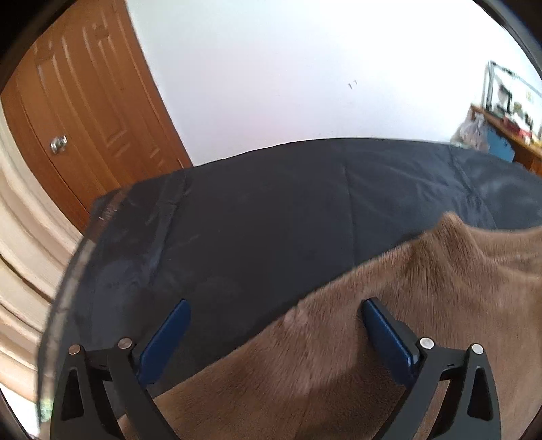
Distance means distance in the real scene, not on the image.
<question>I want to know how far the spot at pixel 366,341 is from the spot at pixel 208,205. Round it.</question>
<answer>8 in</answer>
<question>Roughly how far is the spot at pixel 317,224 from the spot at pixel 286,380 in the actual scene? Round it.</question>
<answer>5 in</answer>
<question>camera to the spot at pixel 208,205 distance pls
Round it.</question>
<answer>8 in</answer>
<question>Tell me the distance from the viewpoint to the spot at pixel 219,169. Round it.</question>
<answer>10 in</answer>
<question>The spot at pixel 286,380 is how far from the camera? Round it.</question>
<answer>4 in</answer>
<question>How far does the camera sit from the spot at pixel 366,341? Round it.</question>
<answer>4 in</answer>
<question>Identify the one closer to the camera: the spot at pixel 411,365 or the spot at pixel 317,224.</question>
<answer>the spot at pixel 411,365</answer>
